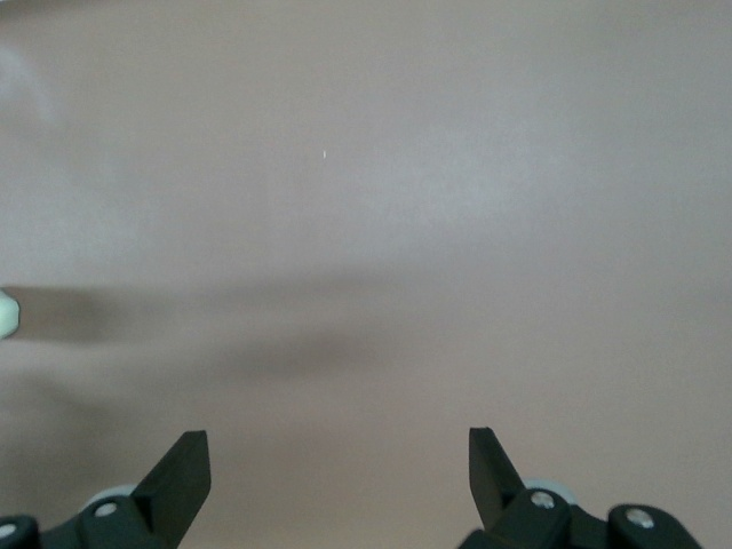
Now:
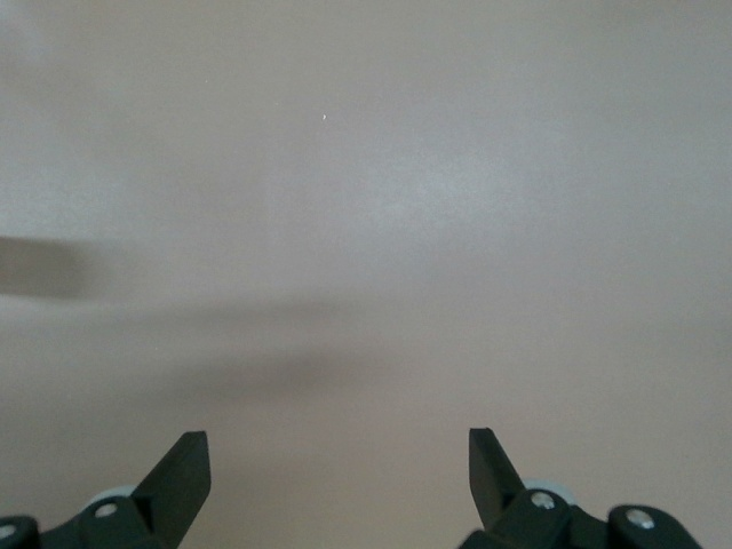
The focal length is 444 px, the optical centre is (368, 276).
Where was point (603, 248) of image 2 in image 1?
[609, 265]
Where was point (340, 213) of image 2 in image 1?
[343, 245]
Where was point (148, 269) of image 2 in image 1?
[163, 309]
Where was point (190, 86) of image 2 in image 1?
[191, 131]
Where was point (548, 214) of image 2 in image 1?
[551, 234]
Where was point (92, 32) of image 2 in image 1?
[95, 87]
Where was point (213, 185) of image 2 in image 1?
[219, 226]
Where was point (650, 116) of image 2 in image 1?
[651, 128]
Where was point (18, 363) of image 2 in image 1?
[50, 403]
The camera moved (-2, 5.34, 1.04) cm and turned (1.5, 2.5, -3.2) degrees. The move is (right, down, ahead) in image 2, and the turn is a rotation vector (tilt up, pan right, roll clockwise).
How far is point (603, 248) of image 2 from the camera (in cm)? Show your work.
In image 1: (609, 265)
Lens distortion: small
Without the rotation = (609, 265) rotated by (-1.5, -2.5, 3.2) degrees = (584, 289)
Parallax in y = 289 - 248 = 41 px
Pixels from centre = 289 - 276 = 13 px
Depth = (focal length * move down - pixels from centre * move ahead) / parallax = (444 * 5.34 - 13 * 1.04) / 41 = (2370.96 - 13.52) / 41 = 2357.44 / 41 = 57.5 cm
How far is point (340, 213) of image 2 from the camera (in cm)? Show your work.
In image 1: (343, 245)
Lens distortion: small
Without the rotation = (343, 245) rotated by (-1.5, -2.5, 3.2) degrees = (325, 255)
Parallax in y = 255 - 213 = 42 px
Pixels from centre = 255 - 276 = -21 px
Depth = (focal length * move down - pixels from centre * move ahead) / parallax = (444 * 5.34 - (-21) * 1.04) / 42 = (2370.96 - (-21.84)) / 42 = 2392.8 / 42 = 57.0 cm
